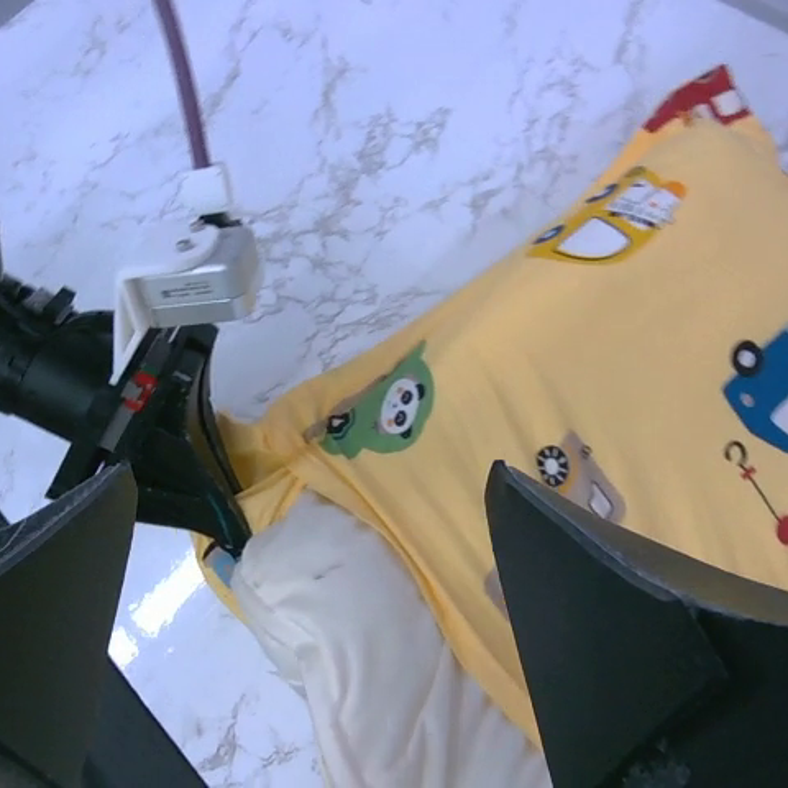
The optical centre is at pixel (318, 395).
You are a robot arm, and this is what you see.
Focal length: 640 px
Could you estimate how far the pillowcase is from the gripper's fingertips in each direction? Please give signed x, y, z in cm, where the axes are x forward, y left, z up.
17.1, -13.5, 3.0
